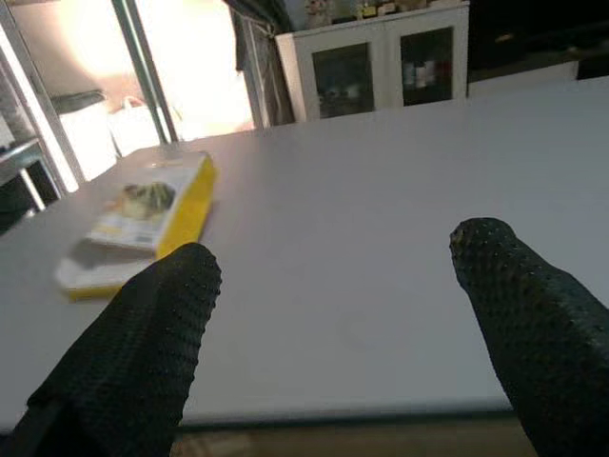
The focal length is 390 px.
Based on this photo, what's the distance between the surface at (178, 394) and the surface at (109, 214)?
344 millimetres
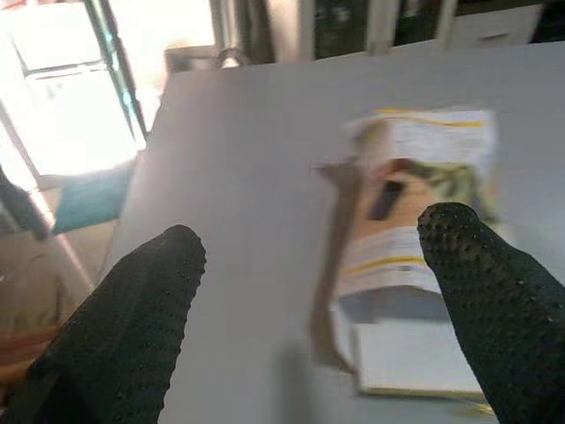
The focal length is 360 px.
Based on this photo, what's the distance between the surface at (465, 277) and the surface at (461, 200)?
129 millimetres
